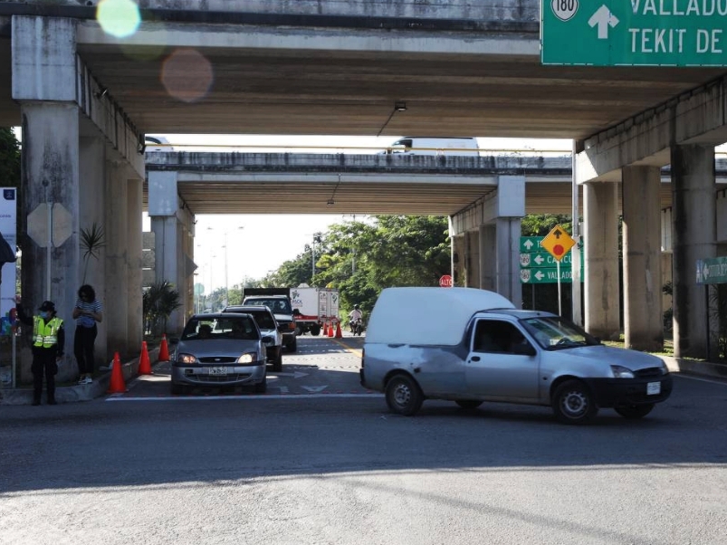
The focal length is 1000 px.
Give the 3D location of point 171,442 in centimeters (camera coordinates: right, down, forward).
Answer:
(-224, 199, 1179)

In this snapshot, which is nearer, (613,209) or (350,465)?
(350,465)

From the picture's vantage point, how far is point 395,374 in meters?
14.5

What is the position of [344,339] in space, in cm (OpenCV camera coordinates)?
(-87, 312, 4631)

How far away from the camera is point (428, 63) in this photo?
2164 cm

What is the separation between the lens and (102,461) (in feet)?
34.3

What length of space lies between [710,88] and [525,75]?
14.4 feet

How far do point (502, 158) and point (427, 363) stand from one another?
95.4 ft

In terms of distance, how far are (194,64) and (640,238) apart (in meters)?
15.0

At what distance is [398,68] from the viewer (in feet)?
72.4

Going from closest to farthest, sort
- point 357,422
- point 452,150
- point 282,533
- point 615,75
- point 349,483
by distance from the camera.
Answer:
point 282,533 → point 349,483 → point 357,422 → point 615,75 → point 452,150

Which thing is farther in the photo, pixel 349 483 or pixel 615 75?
pixel 615 75

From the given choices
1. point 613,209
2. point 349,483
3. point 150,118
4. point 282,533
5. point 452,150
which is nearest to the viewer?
point 282,533

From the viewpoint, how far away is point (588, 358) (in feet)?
42.3

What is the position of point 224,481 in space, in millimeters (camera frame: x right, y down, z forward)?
(-1272, 1907, 9192)

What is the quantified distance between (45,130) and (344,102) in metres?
9.00

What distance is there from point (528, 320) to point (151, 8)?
10.5 meters

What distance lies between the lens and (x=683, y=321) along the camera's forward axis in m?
26.0

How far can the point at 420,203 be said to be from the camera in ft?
163

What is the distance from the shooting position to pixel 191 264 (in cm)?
4062

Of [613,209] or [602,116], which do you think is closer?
[602,116]

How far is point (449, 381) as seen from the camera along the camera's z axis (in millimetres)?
13997

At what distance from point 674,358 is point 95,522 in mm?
20052
